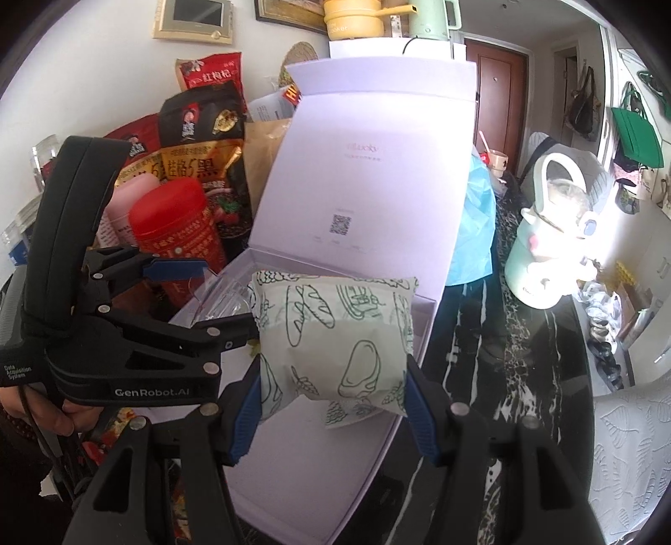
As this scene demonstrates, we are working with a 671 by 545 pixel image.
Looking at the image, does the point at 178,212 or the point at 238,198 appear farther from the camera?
the point at 238,198

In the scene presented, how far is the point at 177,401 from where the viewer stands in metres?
0.09

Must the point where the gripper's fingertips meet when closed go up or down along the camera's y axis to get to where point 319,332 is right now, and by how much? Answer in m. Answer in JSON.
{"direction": "up", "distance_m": 0.021}

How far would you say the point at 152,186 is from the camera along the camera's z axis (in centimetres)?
27.4

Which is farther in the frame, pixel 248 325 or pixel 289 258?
pixel 289 258

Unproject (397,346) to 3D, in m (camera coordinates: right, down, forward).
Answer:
(0.026, 0.022, 0.098)

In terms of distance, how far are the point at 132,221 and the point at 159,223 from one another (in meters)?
0.04

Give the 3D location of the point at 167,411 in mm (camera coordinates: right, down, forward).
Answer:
(-171, 125, 204)

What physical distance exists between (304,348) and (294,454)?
143 millimetres

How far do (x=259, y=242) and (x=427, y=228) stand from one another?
186 mm

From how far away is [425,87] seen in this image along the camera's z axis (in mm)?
203

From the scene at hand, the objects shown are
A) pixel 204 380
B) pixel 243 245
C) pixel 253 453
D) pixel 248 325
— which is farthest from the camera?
pixel 243 245

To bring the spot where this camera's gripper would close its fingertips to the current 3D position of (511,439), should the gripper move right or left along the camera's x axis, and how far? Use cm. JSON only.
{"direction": "right", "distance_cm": 5.6}

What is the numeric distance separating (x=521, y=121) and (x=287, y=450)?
4.13 meters

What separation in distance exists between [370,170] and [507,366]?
25.1cm

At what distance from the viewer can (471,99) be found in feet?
0.62

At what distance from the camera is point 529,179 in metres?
0.56

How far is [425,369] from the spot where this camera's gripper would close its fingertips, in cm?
14.3

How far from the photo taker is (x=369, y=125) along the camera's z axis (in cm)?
23.9

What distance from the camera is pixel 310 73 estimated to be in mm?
232

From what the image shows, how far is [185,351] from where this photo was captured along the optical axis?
0.345 feet

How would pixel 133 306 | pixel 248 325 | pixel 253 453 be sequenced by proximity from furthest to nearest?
pixel 133 306
pixel 253 453
pixel 248 325

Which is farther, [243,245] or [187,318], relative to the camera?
[243,245]

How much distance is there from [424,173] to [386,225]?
0.07m

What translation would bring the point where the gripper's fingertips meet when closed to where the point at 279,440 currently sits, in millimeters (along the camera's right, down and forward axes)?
(-46, 91, 60)

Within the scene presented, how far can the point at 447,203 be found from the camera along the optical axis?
0.689ft

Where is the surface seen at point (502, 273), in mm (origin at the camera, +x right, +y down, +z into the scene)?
(251, -25, 322)
